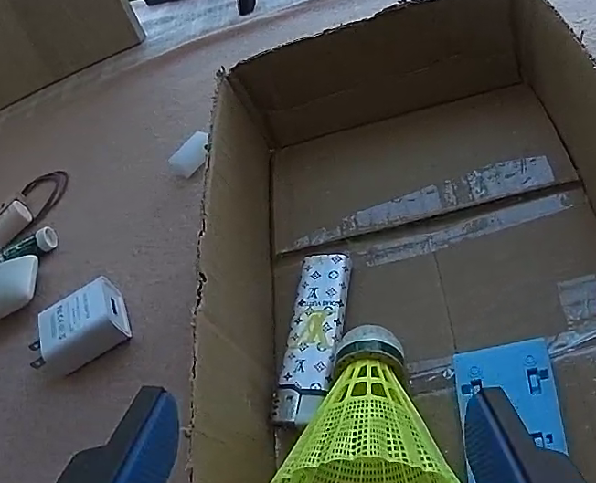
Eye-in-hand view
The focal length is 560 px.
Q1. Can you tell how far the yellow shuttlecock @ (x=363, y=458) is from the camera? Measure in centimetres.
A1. 15.1 cm

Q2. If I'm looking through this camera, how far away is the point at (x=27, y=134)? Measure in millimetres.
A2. 482 mm

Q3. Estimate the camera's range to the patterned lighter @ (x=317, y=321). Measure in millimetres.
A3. 233 mm

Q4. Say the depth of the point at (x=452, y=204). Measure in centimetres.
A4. 26.0 cm

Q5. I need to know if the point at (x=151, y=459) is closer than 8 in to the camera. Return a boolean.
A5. true

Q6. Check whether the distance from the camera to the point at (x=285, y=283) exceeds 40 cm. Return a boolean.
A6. false

